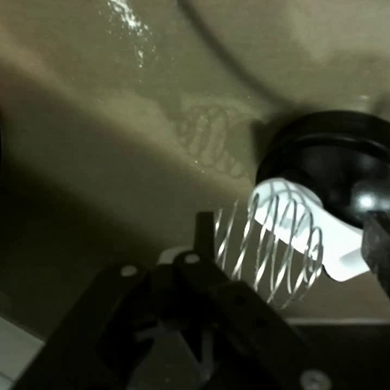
spatial distance the round black lid at x=358, y=162 to point x=129, y=159 = 172 millimetres
est. distance point x=255, y=26 to point x=267, y=278 = 211 millimetres
closer one (point x=368, y=288, the round black lid at x=358, y=162) = the round black lid at x=358, y=162
dist point x=142, y=238 to point x=239, y=348 = 298 millimetres
viewer distance to point x=267, y=278 = 332 millimetres
distance camera to point x=142, y=238 = 374 millimetres
which nearer point x=239, y=348 vs point x=129, y=159 = point x=239, y=348
point x=255, y=26 observed depth = 188 millimetres
